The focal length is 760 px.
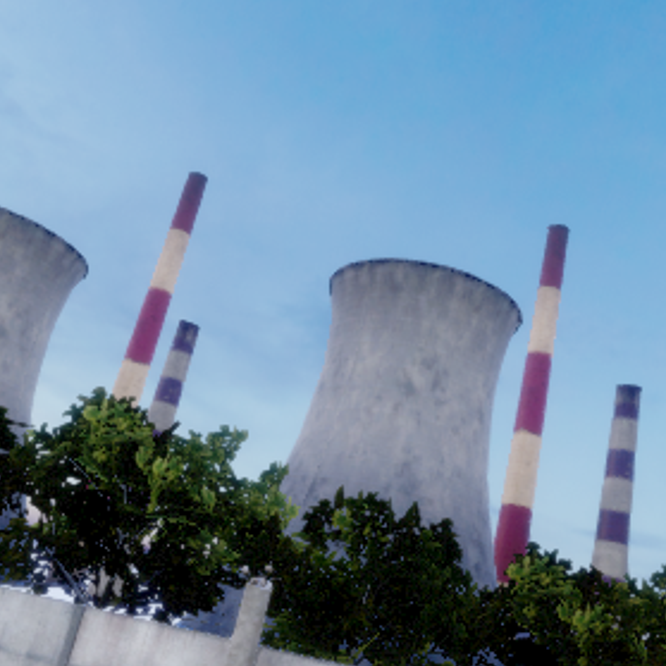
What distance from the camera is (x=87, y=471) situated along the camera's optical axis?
1902 cm

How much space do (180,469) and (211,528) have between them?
166 centimetres

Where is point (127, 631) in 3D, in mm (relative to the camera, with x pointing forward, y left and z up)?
(12399, 3275, -4936)

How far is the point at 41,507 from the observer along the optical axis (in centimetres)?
1996

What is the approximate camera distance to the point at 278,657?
11.9 m

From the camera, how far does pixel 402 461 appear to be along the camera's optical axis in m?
79.0

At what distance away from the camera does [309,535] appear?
59.3ft

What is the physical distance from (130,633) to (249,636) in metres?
2.51

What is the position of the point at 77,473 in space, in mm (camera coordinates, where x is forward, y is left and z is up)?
(19386, 6285, -3673)

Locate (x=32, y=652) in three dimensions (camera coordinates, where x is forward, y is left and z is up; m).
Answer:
(12.50, 4.83, -5.29)

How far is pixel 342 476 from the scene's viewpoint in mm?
78822

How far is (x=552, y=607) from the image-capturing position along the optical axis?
14.1m

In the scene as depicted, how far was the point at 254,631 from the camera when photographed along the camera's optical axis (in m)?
11.1

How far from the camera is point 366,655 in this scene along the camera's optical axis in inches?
618
